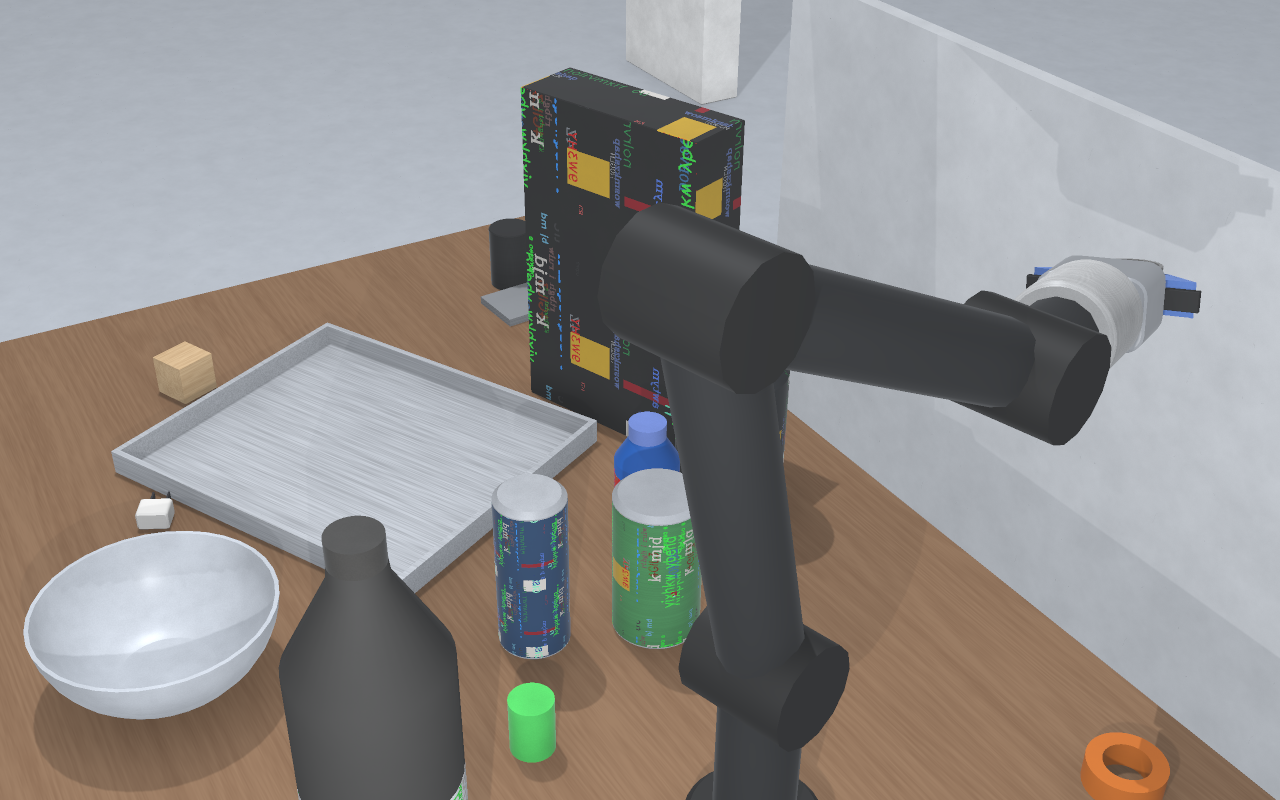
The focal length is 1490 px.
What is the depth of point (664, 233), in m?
0.657
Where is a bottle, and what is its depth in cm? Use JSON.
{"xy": [371, 682], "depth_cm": 70.6}
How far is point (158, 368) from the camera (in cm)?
137.1
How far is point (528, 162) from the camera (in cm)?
126.4
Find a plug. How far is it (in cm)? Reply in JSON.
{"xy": [155, 513], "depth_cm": 120.2}
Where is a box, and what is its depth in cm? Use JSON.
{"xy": [580, 210], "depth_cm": 124.8}
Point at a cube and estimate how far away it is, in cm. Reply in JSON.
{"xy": [185, 372], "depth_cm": 135.7}
